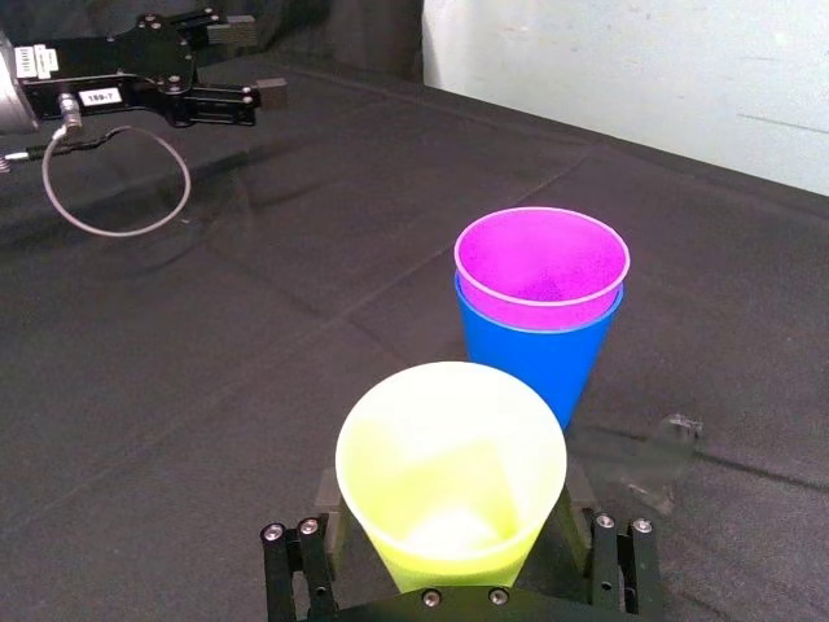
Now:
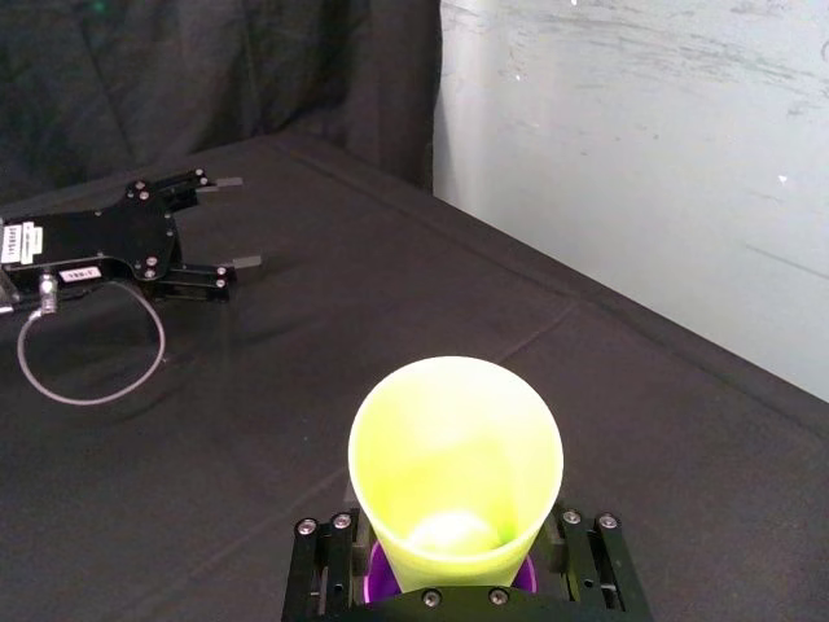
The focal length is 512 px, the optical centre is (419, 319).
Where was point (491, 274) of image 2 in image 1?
[503, 136]
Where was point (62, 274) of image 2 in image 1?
[82, 95]
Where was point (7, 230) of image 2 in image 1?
[17, 50]
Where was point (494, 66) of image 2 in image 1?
out of view
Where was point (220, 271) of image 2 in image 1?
[246, 90]
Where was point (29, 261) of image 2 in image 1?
[46, 76]
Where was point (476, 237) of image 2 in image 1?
[481, 112]
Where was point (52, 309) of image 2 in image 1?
[76, 122]
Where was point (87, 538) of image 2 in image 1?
[135, 357]
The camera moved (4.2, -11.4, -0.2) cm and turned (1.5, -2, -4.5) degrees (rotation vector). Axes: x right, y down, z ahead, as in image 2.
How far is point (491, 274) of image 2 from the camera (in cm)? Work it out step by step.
In image 1: (503, 136)
Lens distortion: small
Corrected for the turn = (503, 136) rotated by (-1.5, 2, 4.5) degrees = (534, 158)
Parallax in y = 158 - 274 = -116 px
Pixels from centre = 158 - 319 = -161 px
Depth = (focal length · move down - pixels from centre · move ahead) / parallax = (512 · (-11.4) - (-161) · (-0.2)) / (-116) = (-5836.8 - 32.2) / (-116) = -5869 / (-116) = 50.6 cm
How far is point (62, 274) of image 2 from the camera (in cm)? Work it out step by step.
In image 1: (82, 95)
Lens distortion: small
Corrected for the turn = (82, 95) rotated by (-1.5, 2, 4.5) degrees = (128, 91)
Parallax in y = 91 - 274 = -183 px
Pixels from centre = 91 - 319 = -228 px
Depth = (focal length · move down - pixels from centre · move ahead) / parallax = (512 · (-11.4) - (-228) · (-0.2)) / (-183) = (-5836.8 - 45.6) / (-183) = -5882.4 / (-183) = 32.1 cm
